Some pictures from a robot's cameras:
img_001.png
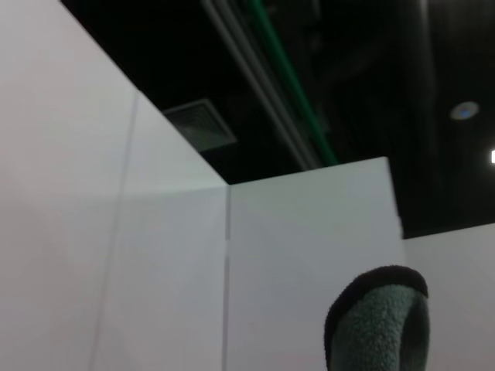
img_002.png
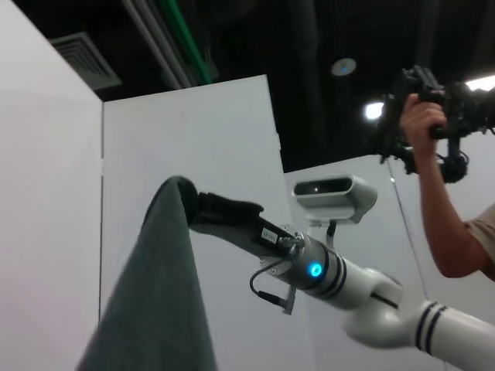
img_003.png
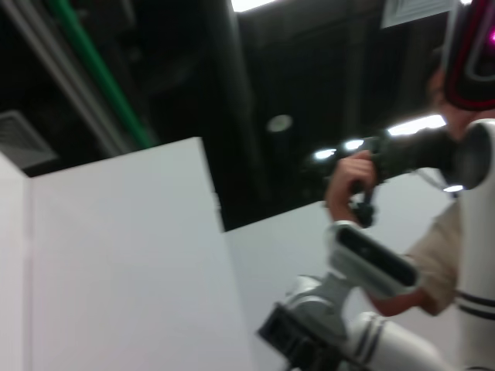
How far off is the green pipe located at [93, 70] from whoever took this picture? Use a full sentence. From the lens, the green pipe located at [93, 70] is about 2.49m away.
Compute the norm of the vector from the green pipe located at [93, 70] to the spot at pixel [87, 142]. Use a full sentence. As the crow flies, the green pipe located at [93, 70] to the spot at pixel [87, 142] is 0.62m.
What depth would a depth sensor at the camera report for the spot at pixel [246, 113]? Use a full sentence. The spot at pixel [246, 113] has a depth from the camera of 3.46m.
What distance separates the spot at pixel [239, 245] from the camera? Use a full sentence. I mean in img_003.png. From where the picture was taken, the spot at pixel [239, 245] is about 1.63m away.
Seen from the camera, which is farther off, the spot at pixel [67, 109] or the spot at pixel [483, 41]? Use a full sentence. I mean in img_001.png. Ranking the spot at pixel [67, 109] and the spot at pixel [483, 41] by depth, the farther comes out as the spot at pixel [483, 41].
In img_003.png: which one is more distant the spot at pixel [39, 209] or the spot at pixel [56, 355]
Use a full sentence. Measured from the camera, the farther of the spot at pixel [39, 209] and the spot at pixel [56, 355] is the spot at pixel [39, 209].
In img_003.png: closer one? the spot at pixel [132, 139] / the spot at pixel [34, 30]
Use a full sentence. Of the spot at pixel [132, 139] and the spot at pixel [34, 30], the lower depth value goes to the spot at pixel [34, 30].
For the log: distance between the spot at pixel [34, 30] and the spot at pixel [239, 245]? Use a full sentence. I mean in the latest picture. The spot at pixel [34, 30] and the spot at pixel [239, 245] are 1.42m apart.
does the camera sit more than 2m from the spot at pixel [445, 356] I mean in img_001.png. no
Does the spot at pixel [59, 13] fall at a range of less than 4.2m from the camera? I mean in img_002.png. yes
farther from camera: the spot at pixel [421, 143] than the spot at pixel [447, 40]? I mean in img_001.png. yes
